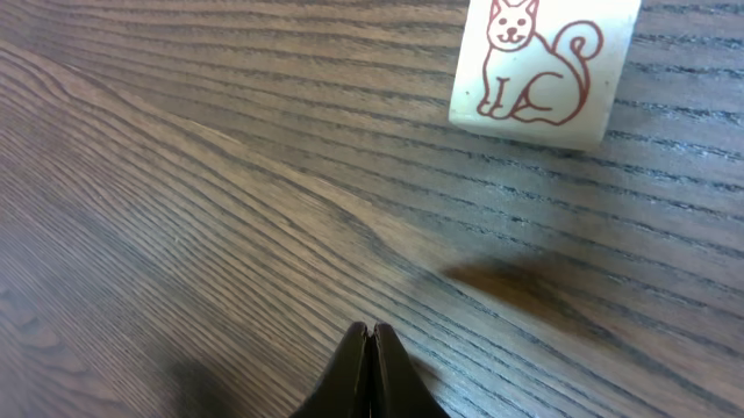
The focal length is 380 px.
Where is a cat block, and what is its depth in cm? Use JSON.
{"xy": [543, 50], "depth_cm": 7.2}
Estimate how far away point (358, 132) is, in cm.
12.6
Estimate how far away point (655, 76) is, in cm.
8.9
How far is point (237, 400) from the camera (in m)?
0.165
